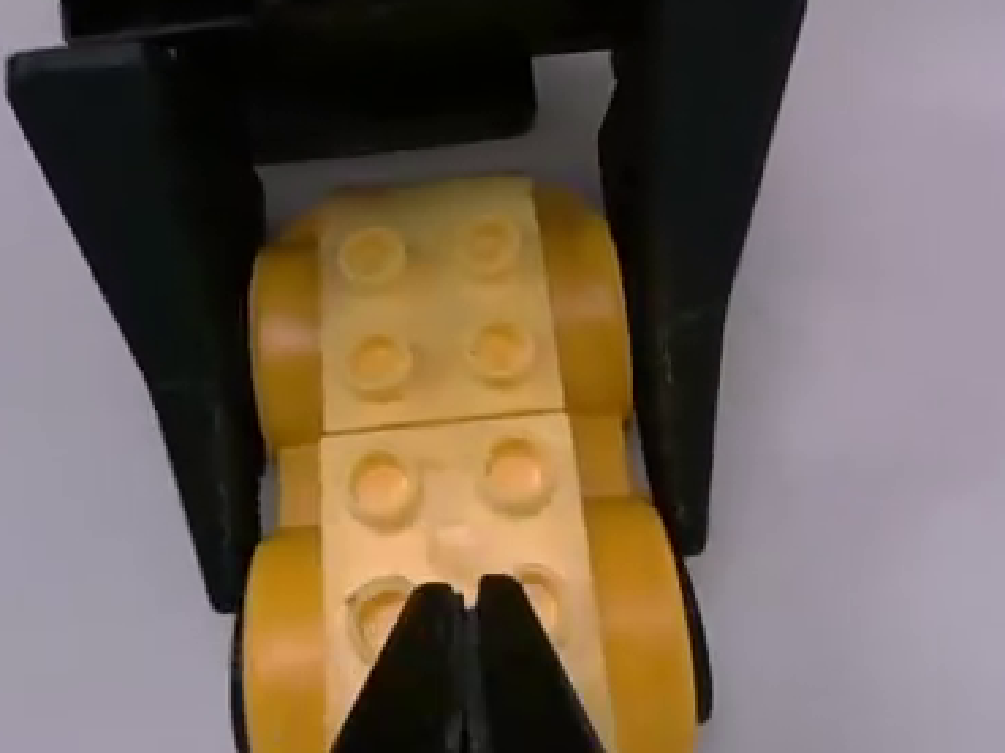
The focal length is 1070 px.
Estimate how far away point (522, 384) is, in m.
0.136
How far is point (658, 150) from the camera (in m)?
0.134
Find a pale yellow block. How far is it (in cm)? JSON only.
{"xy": [438, 324], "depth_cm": 14.1}
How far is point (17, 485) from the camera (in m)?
0.177
